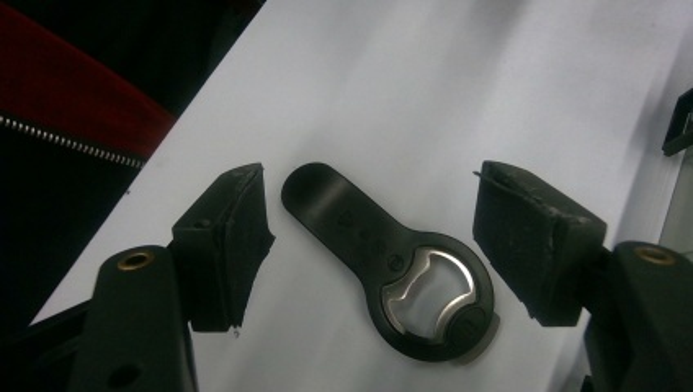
Operator: Checking: how far is the black bottle opener at column 393, row 271 from my camera right now? Reply in plain English.
Robot: 0.132 m from the camera.
Operator: depth from camera for the surface at column 108, row 247
Reply in plain English.
Robot: 0.159 m, roughly.
Operator: Farther one, the surface at column 28, row 317 or the surface at column 115, row 149? Reply in plain English.
Robot: The surface at column 115, row 149 lies farther out.
